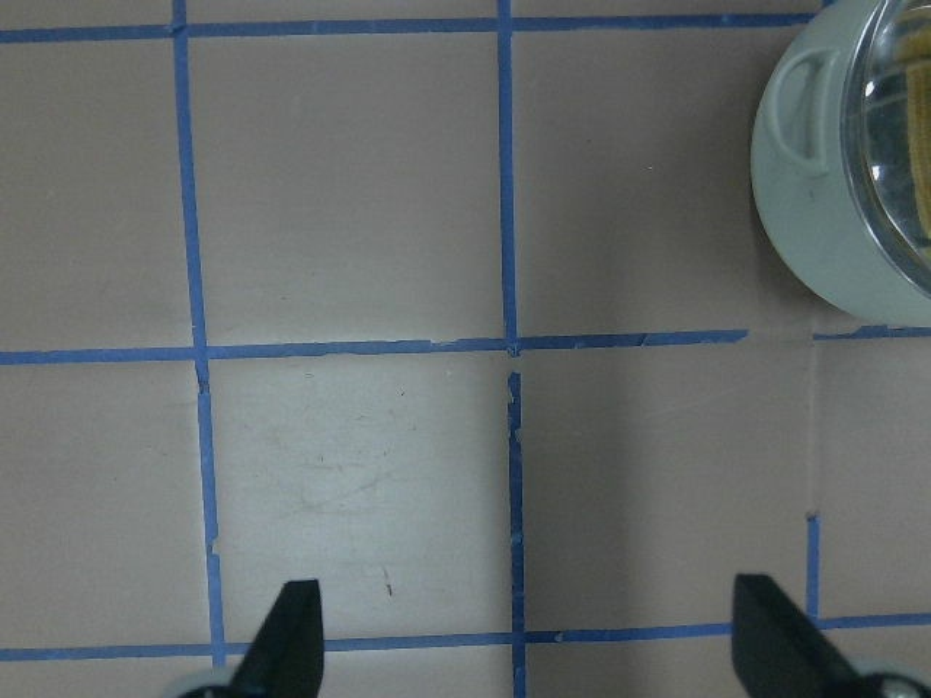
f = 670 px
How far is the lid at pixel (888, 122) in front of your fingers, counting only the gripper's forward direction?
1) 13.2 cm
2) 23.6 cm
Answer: 2) 23.6 cm
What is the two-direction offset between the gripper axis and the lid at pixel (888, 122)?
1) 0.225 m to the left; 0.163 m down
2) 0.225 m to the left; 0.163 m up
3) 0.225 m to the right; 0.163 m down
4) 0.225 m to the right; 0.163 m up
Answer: 4) 0.225 m to the right; 0.163 m up
